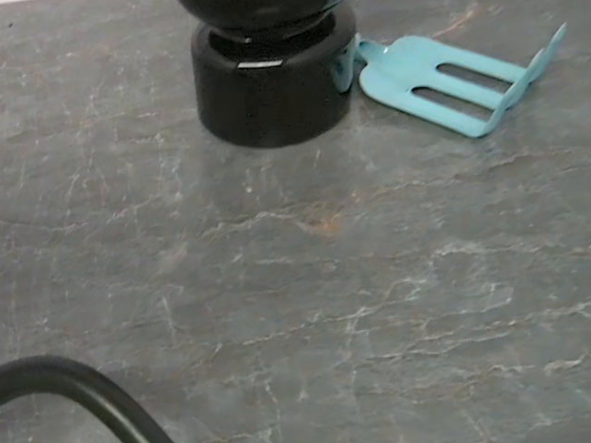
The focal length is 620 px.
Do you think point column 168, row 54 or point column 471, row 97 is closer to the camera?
Point column 471, row 97

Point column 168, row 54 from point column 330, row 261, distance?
Approx. 0.228 meters

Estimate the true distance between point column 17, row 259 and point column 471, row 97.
Approx. 0.264 meters

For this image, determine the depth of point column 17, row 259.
Approx. 0.315 meters

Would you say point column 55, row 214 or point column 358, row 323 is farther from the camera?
Point column 55, row 214

